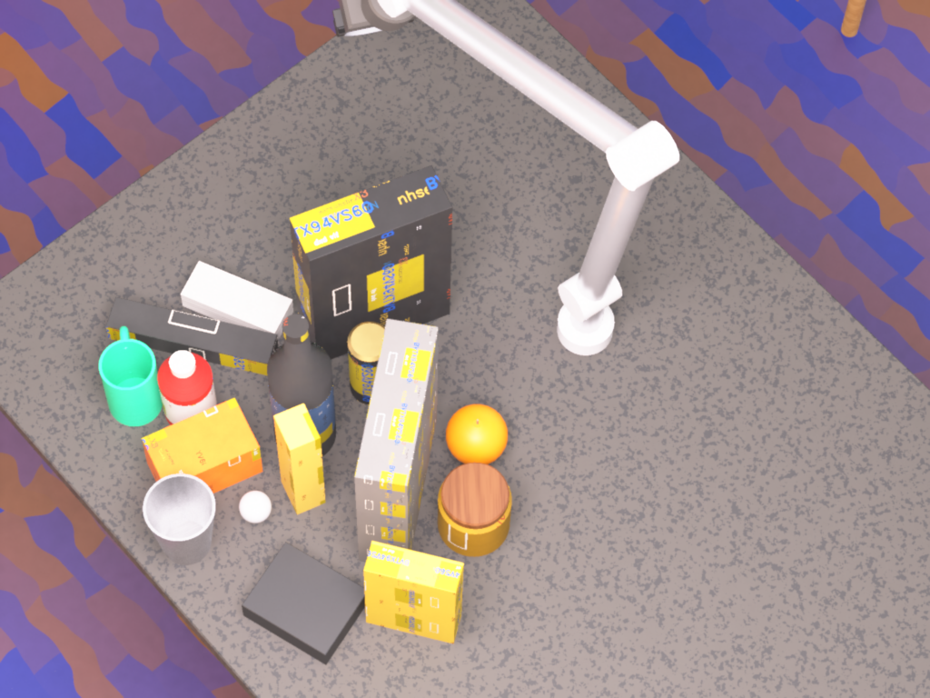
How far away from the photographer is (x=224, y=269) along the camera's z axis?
3.380 metres

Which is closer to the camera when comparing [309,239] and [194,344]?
[309,239]

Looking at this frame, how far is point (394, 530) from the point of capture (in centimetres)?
310.2

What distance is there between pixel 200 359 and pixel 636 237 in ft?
1.942

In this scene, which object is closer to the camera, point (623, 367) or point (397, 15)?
point (397, 15)

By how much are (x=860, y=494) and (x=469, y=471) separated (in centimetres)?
49.0

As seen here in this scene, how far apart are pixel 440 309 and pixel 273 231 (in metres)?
0.246

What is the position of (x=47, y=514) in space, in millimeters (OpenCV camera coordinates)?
(-634, 252, 4063)

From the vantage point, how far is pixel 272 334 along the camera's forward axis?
330.1cm

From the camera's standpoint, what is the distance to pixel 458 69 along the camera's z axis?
3512mm

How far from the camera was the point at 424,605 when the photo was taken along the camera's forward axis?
10.094 ft

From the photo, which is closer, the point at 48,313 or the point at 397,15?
the point at 397,15

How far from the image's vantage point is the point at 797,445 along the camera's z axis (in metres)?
3.289

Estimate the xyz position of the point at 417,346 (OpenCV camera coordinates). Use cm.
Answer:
(-5.4, -0.3, 304.7)

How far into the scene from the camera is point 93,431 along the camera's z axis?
10.766ft

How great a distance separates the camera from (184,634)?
3.984 metres

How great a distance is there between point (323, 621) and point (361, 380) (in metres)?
0.300
